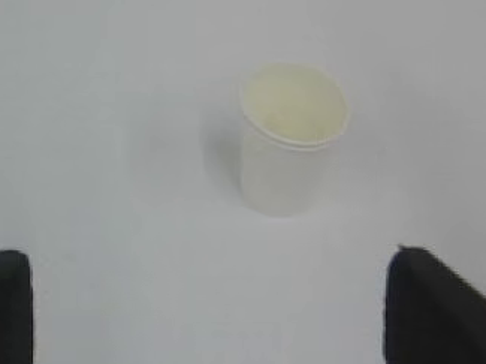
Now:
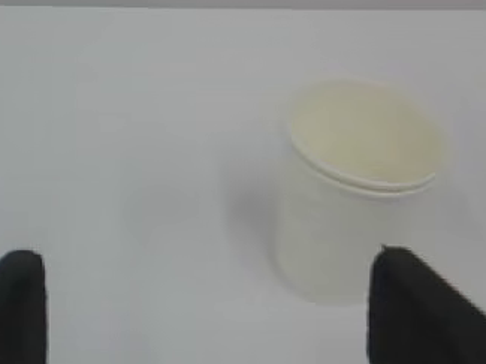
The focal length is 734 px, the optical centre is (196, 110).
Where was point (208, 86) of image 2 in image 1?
[193, 49]
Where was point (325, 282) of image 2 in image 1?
[272, 201]
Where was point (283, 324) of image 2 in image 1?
[245, 228]
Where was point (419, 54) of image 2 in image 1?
[356, 15]
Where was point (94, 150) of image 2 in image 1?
[111, 106]
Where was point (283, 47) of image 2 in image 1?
[251, 12]
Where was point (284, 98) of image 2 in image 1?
[251, 58]
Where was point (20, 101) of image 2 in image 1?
[52, 68]
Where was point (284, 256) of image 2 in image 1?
[246, 185]
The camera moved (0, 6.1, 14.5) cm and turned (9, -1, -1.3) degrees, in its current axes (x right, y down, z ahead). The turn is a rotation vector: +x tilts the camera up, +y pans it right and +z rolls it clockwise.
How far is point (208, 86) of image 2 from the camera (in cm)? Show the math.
Same point in image 1: (193, 49)
Lens distortion: small
With the camera's turn undone = (193, 49) rotated by (-9, 1, 1.3) degrees = (206, 165)
Disparity in y = 165 - 86 = 79 px
Pixels from centre = 165 - 110 = 55 px
Depth = (focal length * move down - pixels from centre * move ahead) / disparity = (734 * 6.1 - 55 * 14.5) / 79 = (4477.4 - 797.5) / 79 = 3679.9 / 79 = 46.6 cm
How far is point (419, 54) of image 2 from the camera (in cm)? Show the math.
Same point in image 1: (356, 15)
Lens distortion: small
With the camera's turn undone = (356, 15) rotated by (-9, 1, 1.3) degrees = (369, 134)
Disparity in y = 134 - 54 = 80 px
Pixels from centre = 134 - 110 = 24 px
Depth = (focal length * move down - pixels from centre * move ahead) / disparity = (734 * 6.1 - 24 * 14.5) / 80 = (4477.4 - 348) / 80 = 4129.4 / 80 = 51.6 cm
